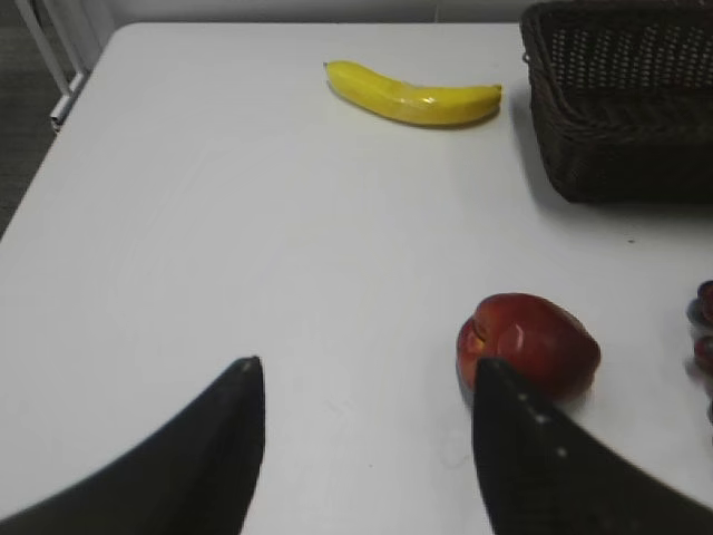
- From where the fingers are now, what move reaches the yellow fruit at (417, 105)? Give all three directions. Use a full sentence.
- The TCP reaches the yellow fruit at (417, 105) after a tool-frame translation of 5.0cm to the right, 2.0cm up and 44.0cm forward.
